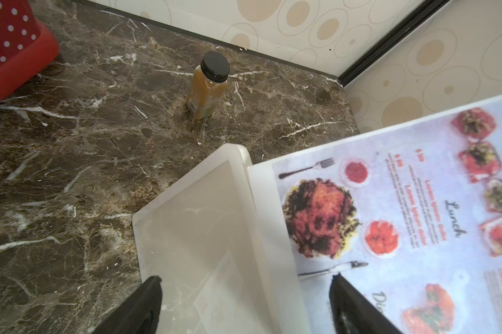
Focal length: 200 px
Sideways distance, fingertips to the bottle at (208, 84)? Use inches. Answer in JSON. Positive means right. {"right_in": -2}
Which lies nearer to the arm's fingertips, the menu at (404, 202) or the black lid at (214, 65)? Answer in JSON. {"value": "menu"}
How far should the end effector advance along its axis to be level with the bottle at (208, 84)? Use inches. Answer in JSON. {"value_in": 10}
